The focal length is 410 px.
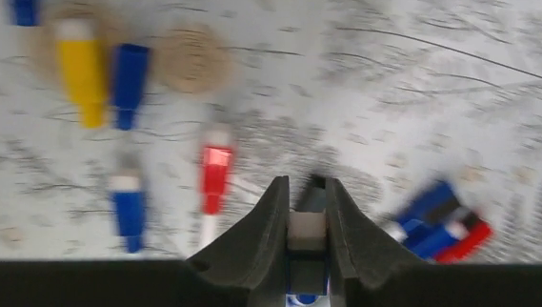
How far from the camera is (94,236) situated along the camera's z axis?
204 millimetres

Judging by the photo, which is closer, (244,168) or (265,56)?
(265,56)

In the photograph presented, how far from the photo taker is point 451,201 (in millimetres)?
197

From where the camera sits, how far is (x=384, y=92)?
0.18 m

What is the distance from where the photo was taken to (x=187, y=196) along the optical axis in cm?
19.8

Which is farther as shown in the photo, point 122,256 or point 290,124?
point 122,256

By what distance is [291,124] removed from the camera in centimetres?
18.5

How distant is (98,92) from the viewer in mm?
165

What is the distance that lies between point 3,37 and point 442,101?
184mm

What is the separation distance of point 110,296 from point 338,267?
4.9cm

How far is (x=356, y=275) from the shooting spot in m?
0.07

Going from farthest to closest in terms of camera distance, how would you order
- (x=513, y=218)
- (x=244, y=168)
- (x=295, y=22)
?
(x=513, y=218), (x=244, y=168), (x=295, y=22)

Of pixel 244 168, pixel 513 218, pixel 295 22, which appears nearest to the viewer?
pixel 295 22

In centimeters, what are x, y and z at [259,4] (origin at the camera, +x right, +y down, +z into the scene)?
(-0.4, -6.0, 16.2)

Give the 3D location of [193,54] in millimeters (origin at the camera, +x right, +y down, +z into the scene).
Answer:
(-31, -40, 170)

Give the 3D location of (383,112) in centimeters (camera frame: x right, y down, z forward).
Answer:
(5.2, -1.9, 18.6)

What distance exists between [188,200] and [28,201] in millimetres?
68

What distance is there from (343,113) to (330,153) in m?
0.02

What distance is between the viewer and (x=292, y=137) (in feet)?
0.62

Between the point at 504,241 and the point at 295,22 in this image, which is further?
the point at 504,241

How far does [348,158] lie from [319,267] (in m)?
0.09

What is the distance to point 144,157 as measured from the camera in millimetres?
188

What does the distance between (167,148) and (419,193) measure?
0.412 feet
